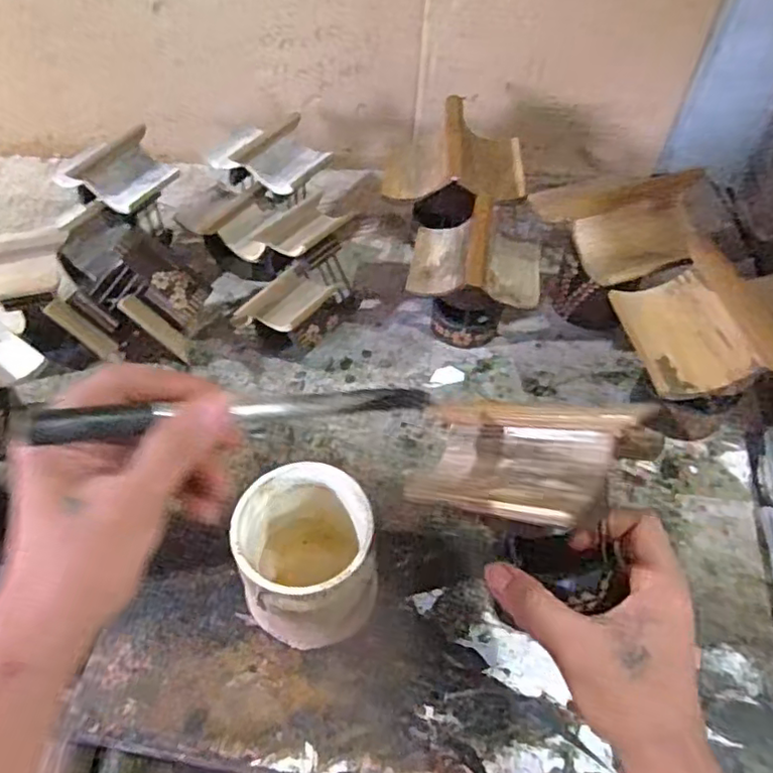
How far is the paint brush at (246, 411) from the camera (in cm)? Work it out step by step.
Opposite edges: (12, 430), (430, 406)
Physical size parallel to the image plane ≈ 20.6 cm
Apparent size = √((430 - 12)² + (430 - 406)²) = 419 px
Focal length ≈ 620 px
Depth = focal length × physical size / apparent size = 620 × 20.6 / 419 = 30.5 cm
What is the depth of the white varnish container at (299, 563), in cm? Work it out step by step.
Opposite edges: (303, 461), (303, 650)
Physical size parallel to the image plane ≈ 14.0 cm
Apparent size = 650 - 461 = 189 px
Depth = focal length × physical size / apparent size = 620 × 14.0 / 189 = 45.9 cm
